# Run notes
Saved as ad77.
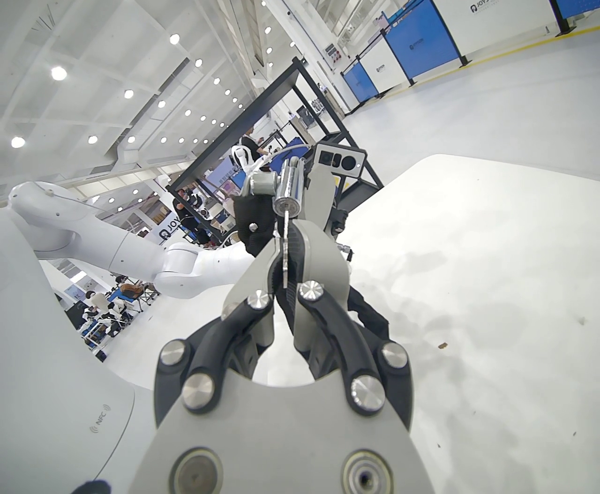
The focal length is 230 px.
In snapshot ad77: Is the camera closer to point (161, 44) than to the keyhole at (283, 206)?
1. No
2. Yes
1
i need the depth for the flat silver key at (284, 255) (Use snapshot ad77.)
0.4 feet
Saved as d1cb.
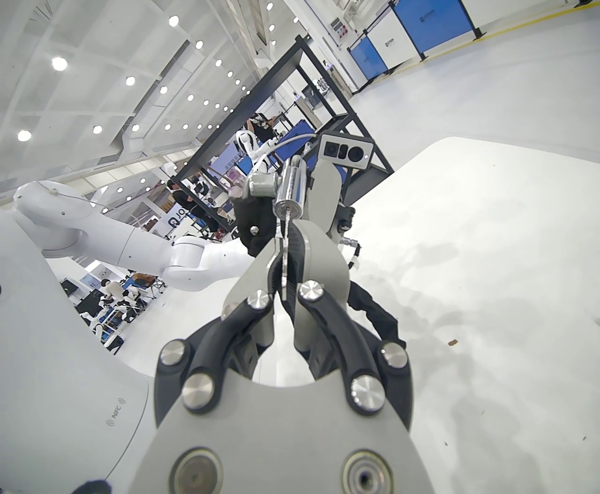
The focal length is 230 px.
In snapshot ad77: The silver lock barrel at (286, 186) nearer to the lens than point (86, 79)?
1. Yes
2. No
1
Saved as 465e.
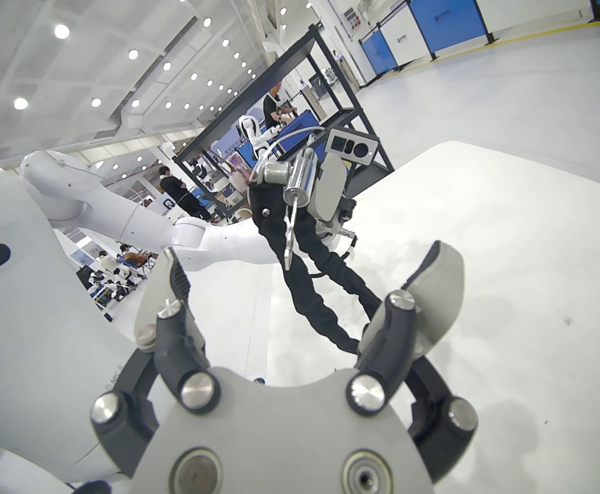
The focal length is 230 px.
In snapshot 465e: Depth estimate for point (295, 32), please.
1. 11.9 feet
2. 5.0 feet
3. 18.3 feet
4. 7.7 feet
3
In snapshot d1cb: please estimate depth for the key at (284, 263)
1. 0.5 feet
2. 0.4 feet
2
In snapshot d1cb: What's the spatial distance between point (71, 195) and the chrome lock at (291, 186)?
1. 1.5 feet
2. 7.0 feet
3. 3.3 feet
1
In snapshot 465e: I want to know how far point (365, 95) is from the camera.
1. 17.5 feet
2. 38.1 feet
1
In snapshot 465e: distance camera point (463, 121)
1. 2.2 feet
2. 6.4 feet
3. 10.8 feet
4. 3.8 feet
2
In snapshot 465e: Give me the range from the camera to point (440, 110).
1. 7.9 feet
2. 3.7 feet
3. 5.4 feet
1
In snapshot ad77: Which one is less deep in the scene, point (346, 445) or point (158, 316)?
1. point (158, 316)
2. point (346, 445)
2
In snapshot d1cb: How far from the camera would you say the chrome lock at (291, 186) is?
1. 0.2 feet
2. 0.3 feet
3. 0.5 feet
3
